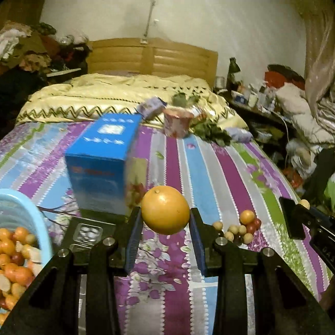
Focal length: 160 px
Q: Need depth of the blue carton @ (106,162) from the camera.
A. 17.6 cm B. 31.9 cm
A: A
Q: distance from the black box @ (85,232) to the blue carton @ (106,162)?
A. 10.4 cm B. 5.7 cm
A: A
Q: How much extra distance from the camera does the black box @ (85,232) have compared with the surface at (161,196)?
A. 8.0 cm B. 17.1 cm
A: A
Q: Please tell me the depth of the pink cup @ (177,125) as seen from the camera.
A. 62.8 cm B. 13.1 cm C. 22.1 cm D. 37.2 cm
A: A
